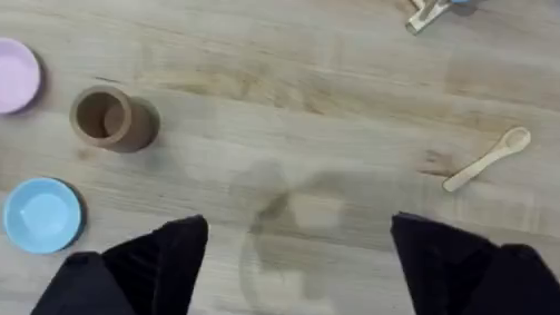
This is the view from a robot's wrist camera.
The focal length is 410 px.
Q1. i need the depth for the brown container seen at (108,116)
Use millimetres.
A1. approx. 422 millimetres

Q2. The brown container seen at (108,116) less wide than 100 millimetres? Yes or no?
A2. yes

Q3. How much jaw opening does the light blue plate seen at (42,215) require (millimetres)?
A3. approx. 85 millimetres

